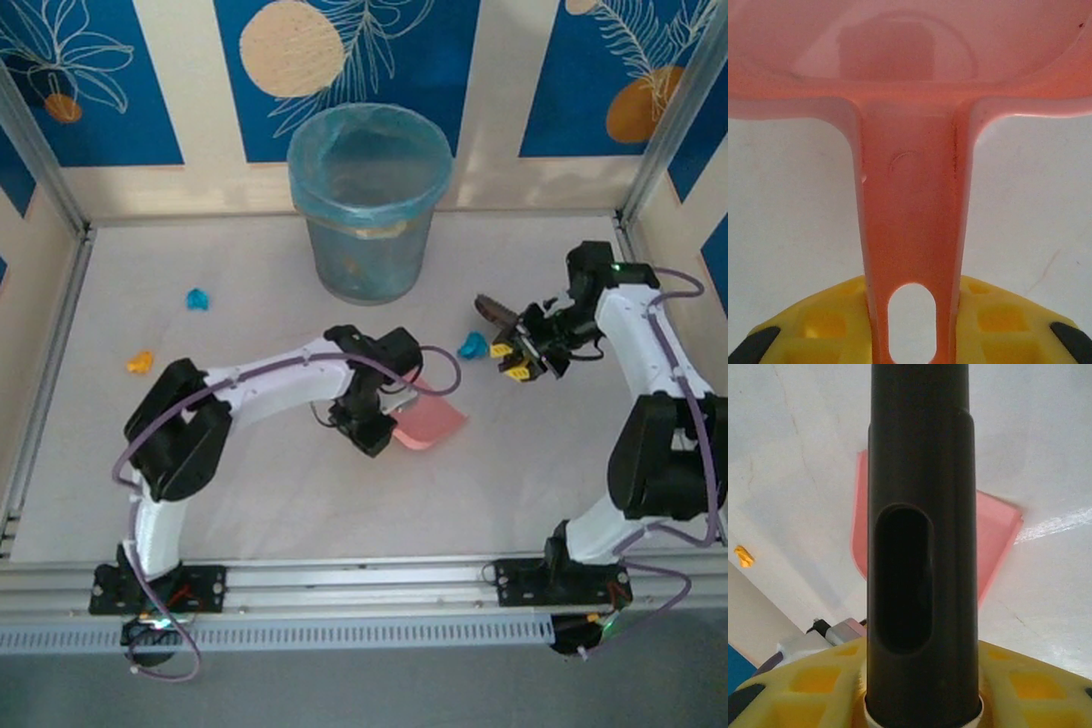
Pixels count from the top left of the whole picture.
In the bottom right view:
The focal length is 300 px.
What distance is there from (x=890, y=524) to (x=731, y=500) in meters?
0.529

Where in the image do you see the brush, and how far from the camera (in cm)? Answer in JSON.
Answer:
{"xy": [920, 515], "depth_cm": 5.7}

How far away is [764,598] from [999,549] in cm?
75.5

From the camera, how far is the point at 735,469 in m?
0.412

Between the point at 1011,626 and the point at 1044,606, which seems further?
the point at 1011,626

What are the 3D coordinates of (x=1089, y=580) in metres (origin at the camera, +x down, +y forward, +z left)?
(0.025, 0.213, -0.132)

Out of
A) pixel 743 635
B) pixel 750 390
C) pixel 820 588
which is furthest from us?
pixel 743 635

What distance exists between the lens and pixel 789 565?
535mm

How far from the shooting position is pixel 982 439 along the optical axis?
0.191 m

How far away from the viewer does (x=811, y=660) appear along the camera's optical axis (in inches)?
3.06

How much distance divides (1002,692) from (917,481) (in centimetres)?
4.9

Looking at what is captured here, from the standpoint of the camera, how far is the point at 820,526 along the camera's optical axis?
382mm

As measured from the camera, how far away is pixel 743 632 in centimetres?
77.2

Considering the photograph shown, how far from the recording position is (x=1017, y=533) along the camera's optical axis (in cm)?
22.3

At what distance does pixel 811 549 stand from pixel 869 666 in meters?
0.405

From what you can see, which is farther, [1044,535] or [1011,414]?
[1044,535]

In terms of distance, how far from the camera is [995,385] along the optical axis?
6.57 inches

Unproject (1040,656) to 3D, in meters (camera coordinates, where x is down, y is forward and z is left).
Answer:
(0.115, 0.304, -0.136)
